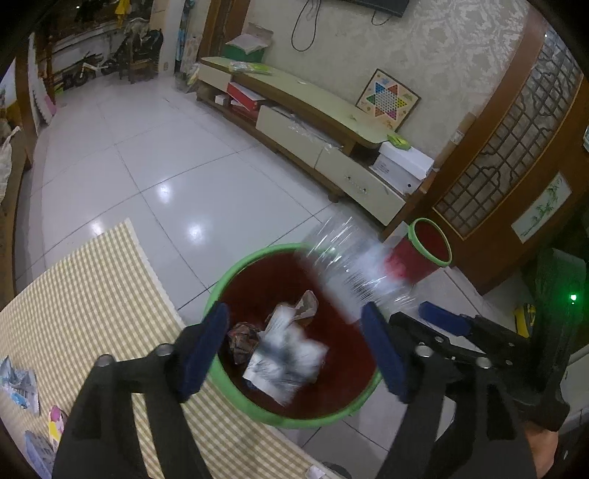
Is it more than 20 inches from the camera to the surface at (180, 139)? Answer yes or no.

Yes

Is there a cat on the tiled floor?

No, there's no cat on the floor.

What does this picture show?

Black gripper fingers above a green-rimmed tub holding crumpled wrappers, in a room with a white tiled floor and a low cabinet along the wall.

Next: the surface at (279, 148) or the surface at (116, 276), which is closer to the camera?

surface at (116, 276)

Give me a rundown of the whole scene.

A black gripper is over a large round tub with a green rim and dark red inside, which has crumpled wrappers in it. To the left is a beige checked woven surface with a few small packets on it, and a smaller red container with a green rim is at the right. Behind are a white tiled floor, a low cabinet against a patterned wall and a brown door with a lattice panel.

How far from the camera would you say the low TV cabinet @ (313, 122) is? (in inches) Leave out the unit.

38.2

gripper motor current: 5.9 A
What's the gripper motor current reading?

5.9 A

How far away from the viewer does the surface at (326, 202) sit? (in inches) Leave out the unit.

44.2

